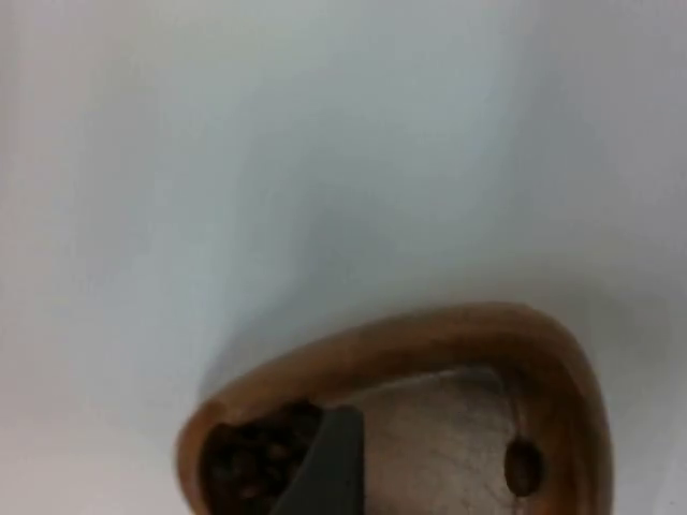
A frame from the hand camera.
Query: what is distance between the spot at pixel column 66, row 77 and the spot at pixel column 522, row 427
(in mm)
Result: approximately 133 millimetres
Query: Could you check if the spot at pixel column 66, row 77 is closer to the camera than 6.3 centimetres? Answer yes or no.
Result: no
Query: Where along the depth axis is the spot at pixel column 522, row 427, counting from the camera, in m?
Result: approximately 0.145 metres
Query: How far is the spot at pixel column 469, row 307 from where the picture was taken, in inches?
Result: approximately 5.8 inches
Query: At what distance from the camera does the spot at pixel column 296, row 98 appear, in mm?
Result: approximately 148 millimetres
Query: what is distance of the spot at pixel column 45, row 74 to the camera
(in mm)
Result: approximately 157 millimetres
